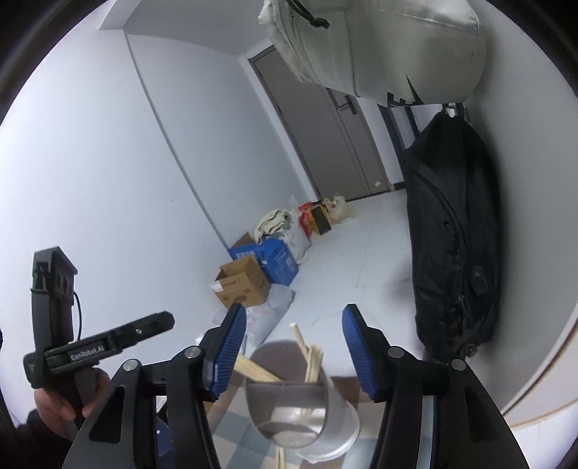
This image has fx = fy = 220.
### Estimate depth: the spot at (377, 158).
about 2012 mm

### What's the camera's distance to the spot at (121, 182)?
about 833 mm

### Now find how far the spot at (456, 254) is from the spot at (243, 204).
about 1541 mm

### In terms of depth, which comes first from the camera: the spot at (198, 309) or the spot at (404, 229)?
the spot at (198, 309)

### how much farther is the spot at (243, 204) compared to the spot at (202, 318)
about 467 mm

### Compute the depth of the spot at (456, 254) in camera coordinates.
about 213 mm

